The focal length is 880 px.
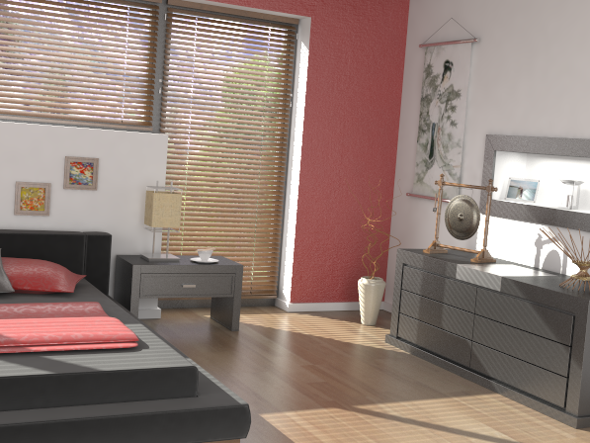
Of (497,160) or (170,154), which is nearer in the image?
(497,160)

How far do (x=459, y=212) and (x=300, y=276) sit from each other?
153cm

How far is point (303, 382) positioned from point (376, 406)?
496mm

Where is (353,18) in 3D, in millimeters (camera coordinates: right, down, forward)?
(422, -1466, 6306)

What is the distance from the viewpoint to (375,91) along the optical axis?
6.45m

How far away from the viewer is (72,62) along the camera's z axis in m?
5.70

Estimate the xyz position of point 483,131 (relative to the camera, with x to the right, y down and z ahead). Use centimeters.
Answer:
(123, -59, 563)

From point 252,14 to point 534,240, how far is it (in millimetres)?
2527

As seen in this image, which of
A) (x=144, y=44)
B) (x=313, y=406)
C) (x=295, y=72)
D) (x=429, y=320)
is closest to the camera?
(x=313, y=406)

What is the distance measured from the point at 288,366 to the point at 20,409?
1836 millimetres

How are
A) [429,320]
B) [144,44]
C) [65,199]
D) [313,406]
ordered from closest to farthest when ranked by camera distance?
[313,406] → [429,320] → [65,199] → [144,44]

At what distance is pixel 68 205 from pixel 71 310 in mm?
1406

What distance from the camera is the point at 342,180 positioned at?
642 cm

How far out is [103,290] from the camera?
5.48 meters

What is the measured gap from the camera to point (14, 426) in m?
3.10

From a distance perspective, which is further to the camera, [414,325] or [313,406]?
[414,325]

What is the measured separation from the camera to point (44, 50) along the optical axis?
5684mm

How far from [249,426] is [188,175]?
9.76ft

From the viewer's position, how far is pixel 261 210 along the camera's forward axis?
20.9ft

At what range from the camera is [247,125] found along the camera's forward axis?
6.31m

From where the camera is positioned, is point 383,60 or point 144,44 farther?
point 383,60

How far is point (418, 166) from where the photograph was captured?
20.6 ft

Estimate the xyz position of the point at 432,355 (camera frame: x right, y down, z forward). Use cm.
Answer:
(80, 78, 508)
